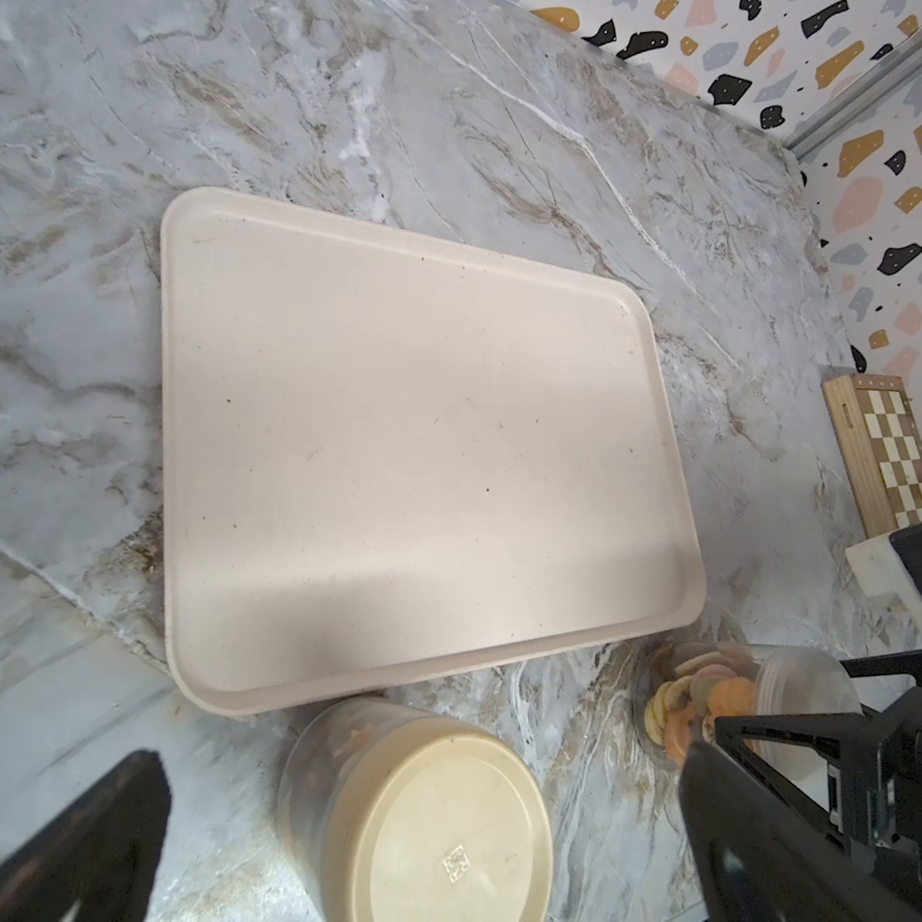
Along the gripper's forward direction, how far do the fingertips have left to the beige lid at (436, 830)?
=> About 4.1 cm.
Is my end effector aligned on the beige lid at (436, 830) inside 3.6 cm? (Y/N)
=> N
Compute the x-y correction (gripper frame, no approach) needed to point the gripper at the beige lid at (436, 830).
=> 0.4 cm to the right, 8.6 cm down.
